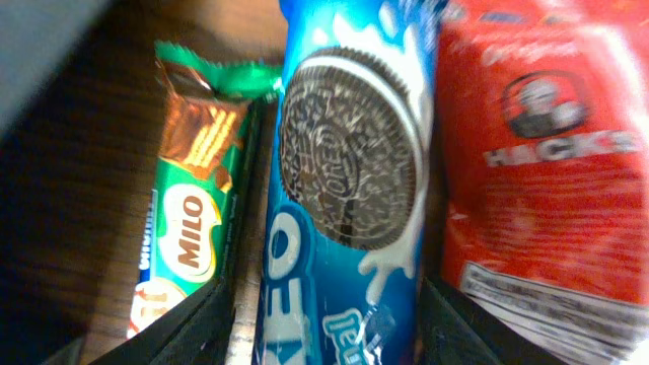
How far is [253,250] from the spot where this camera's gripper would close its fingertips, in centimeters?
3.3

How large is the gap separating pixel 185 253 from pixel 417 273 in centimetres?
6.3

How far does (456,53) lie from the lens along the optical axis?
3.67 inches

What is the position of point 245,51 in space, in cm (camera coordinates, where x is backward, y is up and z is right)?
(-11.7, 4.6, -2.7)

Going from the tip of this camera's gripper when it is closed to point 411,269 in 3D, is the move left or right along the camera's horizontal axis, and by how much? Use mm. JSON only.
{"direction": "right", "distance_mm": 22}

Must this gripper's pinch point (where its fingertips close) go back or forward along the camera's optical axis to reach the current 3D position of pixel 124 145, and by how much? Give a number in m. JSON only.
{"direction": "forward", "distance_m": 0.018}

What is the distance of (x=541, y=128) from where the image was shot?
83 millimetres

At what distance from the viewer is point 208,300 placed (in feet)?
0.255

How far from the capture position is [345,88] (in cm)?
7.6

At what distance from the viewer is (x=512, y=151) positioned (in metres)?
0.088

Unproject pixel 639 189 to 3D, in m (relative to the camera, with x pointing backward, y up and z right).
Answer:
(-0.070, -0.002, 0.068)

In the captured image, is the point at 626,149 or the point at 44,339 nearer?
the point at 626,149

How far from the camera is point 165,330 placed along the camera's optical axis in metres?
0.063

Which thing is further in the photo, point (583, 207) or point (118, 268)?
point (118, 268)

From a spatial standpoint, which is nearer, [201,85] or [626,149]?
[626,149]

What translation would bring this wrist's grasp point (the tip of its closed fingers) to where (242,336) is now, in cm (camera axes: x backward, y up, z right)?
(-1.9, -1.9, -2.7)

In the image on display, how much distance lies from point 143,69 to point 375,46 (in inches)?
3.30

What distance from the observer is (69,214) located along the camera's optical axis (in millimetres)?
111

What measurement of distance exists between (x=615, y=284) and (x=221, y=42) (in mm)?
130

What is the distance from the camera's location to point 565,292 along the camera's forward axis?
76 millimetres

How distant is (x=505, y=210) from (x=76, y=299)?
0.139m

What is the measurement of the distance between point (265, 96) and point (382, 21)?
4.6 cm

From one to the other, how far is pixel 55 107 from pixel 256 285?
9.2 centimetres

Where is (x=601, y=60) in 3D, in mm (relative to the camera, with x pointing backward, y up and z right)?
(-81, 30, 70)

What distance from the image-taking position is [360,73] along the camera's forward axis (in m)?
0.076
